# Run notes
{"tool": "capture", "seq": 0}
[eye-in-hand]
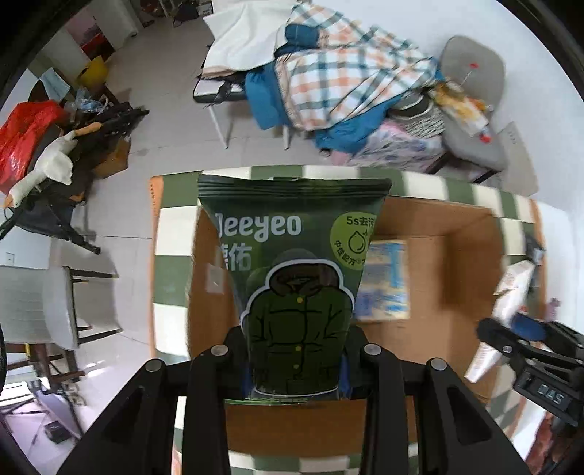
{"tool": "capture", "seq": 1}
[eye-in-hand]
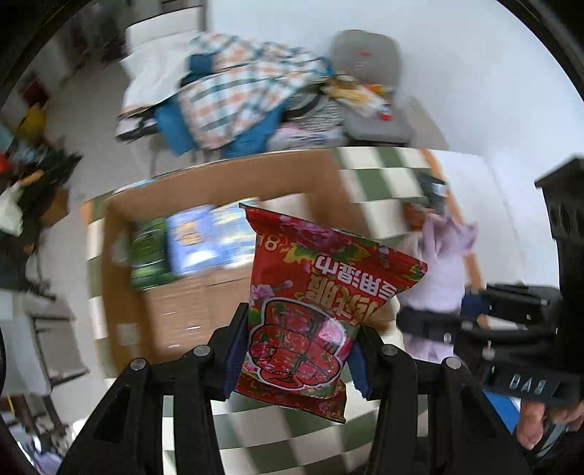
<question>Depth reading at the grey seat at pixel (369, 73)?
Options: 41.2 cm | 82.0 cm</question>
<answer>82.0 cm</answer>
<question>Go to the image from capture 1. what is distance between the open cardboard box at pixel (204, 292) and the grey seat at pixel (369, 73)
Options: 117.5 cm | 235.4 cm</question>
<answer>117.5 cm</answer>
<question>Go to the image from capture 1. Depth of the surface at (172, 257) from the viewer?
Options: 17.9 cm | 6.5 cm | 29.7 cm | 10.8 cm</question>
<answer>29.7 cm</answer>
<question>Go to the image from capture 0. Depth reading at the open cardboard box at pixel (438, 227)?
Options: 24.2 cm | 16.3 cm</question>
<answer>24.2 cm</answer>
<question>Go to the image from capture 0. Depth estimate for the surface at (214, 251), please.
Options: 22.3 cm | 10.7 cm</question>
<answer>22.3 cm</answer>
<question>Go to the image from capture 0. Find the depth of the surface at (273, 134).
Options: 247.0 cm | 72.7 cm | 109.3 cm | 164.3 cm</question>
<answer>109.3 cm</answer>
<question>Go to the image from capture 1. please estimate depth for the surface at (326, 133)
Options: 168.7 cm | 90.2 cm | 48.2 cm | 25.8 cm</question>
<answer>90.2 cm</answer>
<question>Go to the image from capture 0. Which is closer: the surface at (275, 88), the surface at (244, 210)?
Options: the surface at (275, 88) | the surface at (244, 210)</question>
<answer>the surface at (244, 210)</answer>
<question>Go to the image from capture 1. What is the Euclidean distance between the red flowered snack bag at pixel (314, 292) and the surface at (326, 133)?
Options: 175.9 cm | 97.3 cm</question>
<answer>97.3 cm</answer>
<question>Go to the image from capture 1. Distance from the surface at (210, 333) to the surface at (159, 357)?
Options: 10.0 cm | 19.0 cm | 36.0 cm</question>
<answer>10.0 cm</answer>
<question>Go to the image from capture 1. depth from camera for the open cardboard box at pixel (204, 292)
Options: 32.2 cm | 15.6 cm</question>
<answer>32.2 cm</answer>
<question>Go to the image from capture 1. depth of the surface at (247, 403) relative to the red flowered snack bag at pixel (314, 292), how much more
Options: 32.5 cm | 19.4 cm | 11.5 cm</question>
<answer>19.4 cm</answer>
